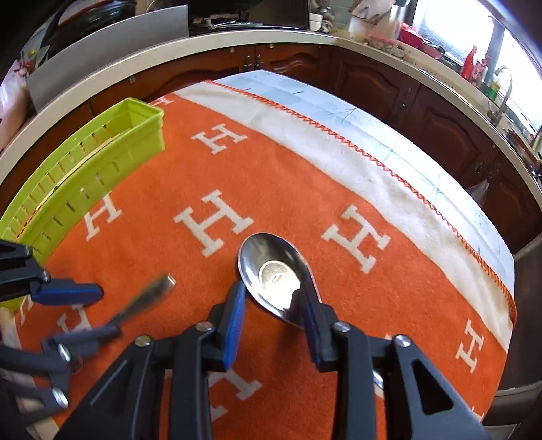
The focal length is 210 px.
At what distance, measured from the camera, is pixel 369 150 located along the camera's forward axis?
223 mm

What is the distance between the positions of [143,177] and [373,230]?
0.714 feet

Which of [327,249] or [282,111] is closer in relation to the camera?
[327,249]

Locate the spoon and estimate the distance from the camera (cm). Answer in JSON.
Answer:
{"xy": [271, 271], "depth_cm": 12.7}

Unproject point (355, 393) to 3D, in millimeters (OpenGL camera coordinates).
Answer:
(24, -45, -42)

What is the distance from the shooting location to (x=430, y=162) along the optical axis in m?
0.242

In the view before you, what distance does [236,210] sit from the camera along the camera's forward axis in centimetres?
15.8

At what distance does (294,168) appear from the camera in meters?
0.186

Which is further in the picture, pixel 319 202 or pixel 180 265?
pixel 319 202

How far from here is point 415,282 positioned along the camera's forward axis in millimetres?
138

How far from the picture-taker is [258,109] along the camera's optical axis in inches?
9.52

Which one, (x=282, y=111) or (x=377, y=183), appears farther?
(x=282, y=111)

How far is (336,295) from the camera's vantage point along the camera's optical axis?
5.13 inches

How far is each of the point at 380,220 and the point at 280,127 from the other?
0.502ft

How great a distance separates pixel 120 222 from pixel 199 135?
5.04 inches

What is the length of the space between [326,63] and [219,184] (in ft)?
2.599

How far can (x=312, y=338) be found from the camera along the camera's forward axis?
0.077 meters

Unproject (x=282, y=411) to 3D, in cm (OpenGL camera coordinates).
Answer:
(0.6, -10.7, -9.0)
